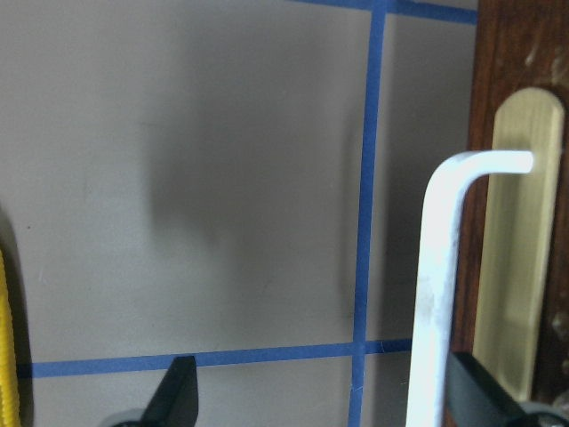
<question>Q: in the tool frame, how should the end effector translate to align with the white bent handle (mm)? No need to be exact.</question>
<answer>right: 43 / up: 72</answer>
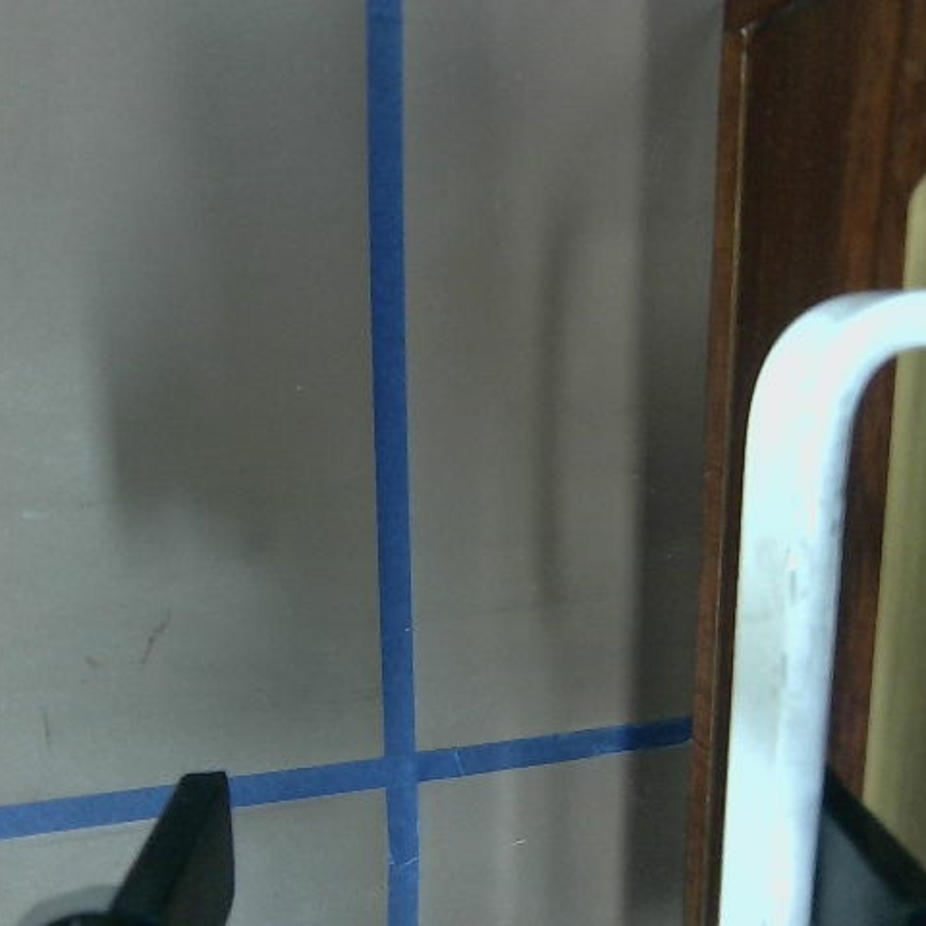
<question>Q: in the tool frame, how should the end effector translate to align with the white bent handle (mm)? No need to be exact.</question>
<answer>right: 45 / up: 74</answer>
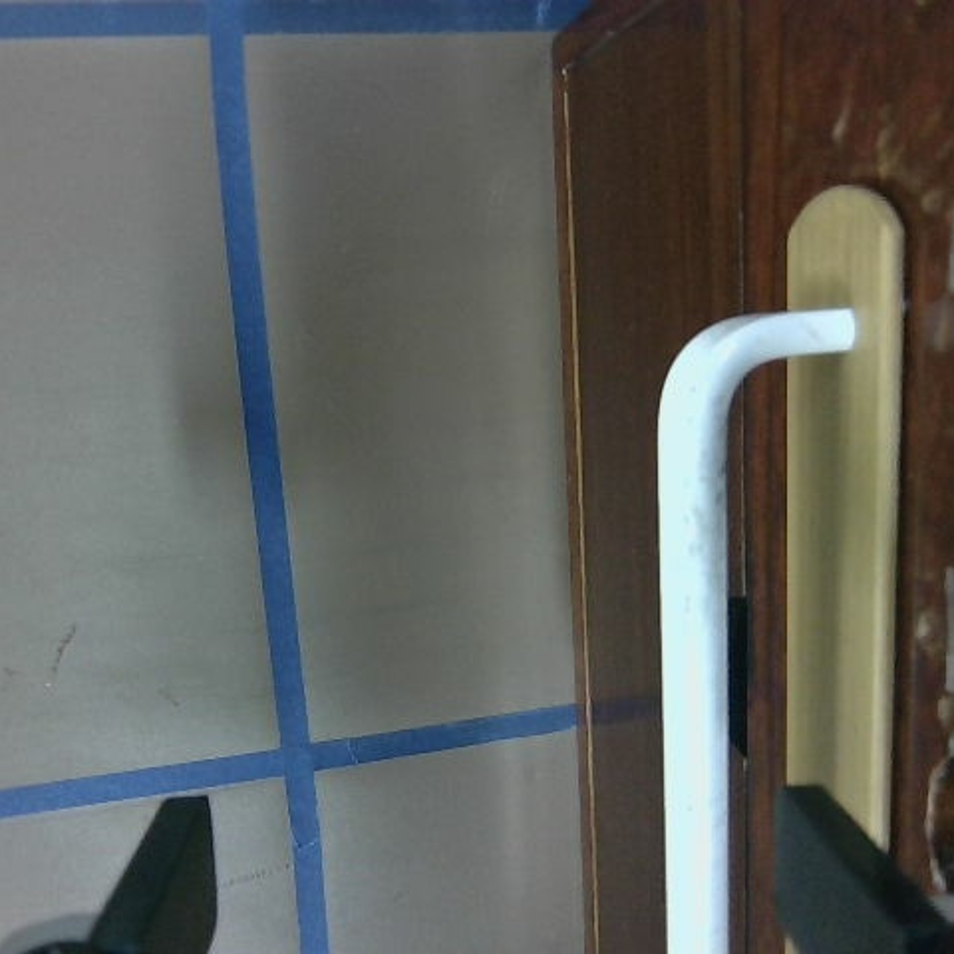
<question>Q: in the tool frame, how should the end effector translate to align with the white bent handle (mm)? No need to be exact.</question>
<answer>right: 37 / up: 75</answer>
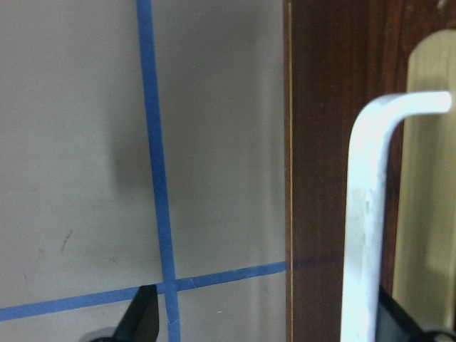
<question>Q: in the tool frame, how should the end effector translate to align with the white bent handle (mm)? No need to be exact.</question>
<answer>right: 44 / up: 80</answer>
